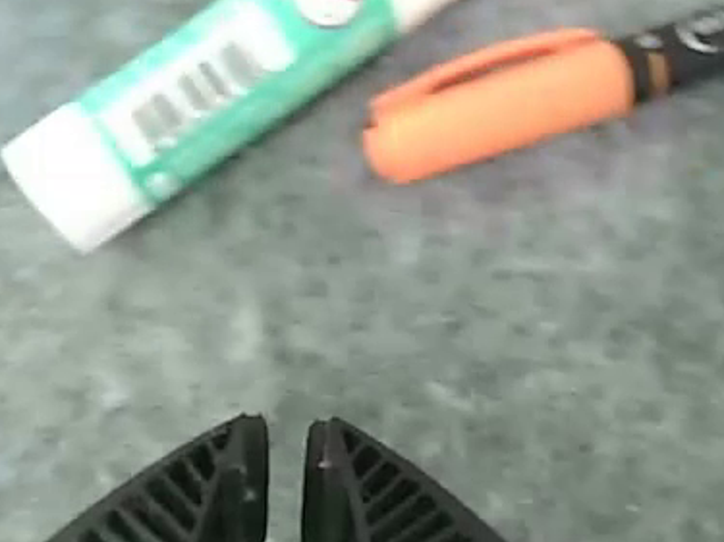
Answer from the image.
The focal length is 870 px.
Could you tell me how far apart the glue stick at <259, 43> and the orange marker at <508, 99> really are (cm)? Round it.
Roughly 4 centimetres in a straight line.
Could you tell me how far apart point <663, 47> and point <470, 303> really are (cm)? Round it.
Roughly 5 centimetres in a straight line.
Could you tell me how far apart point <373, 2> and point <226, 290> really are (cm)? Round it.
Roughly 5 centimetres in a straight line.
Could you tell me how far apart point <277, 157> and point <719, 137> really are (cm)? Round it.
Roughly 7 centimetres in a straight line.
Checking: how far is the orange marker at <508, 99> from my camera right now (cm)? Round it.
I'd estimate 13 centimetres.
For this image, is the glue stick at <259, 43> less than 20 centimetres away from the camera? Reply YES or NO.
YES
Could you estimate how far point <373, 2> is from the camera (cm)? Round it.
Roughly 13 centimetres from the viewpoint.
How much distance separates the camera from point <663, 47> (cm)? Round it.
14 centimetres or so.
